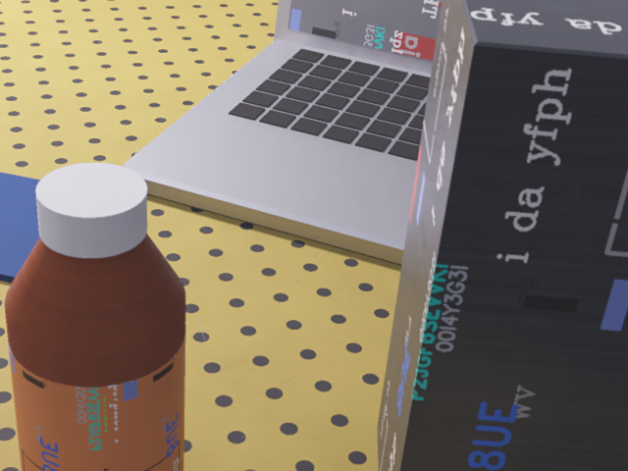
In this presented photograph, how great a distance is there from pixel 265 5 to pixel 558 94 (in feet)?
1.814

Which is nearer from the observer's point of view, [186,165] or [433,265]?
[433,265]

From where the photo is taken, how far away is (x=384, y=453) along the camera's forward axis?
0.348m

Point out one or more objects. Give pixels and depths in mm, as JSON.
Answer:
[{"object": "bottle", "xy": [97, 331], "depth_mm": 277}]

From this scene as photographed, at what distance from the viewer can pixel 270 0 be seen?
0.771 metres

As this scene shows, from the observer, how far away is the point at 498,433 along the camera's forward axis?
29.1 centimetres

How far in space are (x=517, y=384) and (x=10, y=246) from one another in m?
0.266

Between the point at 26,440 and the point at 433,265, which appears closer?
the point at 433,265

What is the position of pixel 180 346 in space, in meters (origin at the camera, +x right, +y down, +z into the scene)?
(-0.040, 0.033, 0.301)

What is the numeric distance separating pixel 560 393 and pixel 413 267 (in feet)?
0.190

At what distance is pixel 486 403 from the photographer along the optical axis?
0.935 ft

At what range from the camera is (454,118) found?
24.9cm

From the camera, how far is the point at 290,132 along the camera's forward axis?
1.833ft

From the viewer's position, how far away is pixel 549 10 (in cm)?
25.1

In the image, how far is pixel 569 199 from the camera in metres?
0.249

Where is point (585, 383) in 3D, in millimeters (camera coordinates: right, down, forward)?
(75, 41, 280)

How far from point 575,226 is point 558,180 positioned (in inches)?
0.56
